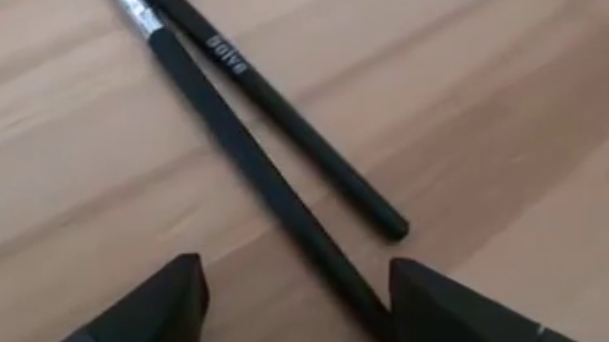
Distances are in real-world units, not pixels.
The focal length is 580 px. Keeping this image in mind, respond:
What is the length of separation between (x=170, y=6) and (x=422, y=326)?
7.7 centimetres

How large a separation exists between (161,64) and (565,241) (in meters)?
0.08

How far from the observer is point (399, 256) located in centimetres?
10.4

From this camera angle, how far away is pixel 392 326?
98 mm

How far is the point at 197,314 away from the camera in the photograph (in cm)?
9.1

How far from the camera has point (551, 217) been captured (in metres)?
0.10

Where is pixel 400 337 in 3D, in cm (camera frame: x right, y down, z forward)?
(1.6, 2.8, 9.8)

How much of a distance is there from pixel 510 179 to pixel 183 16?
0.228 feet

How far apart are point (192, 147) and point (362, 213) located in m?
0.03

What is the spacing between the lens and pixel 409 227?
104mm

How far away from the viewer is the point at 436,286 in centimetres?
9.3

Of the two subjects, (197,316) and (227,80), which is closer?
(197,316)

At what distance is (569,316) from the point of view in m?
0.10

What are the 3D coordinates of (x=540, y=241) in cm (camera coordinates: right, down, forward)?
(4.0, 1.2, 10.1)

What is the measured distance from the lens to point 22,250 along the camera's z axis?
0.09m

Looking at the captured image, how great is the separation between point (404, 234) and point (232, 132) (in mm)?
36

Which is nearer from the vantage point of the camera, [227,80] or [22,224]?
[22,224]

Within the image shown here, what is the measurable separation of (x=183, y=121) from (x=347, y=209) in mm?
35

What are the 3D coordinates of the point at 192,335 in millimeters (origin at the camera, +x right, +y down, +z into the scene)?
(-18, 26, 87)

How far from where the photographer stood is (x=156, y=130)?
0.341 ft
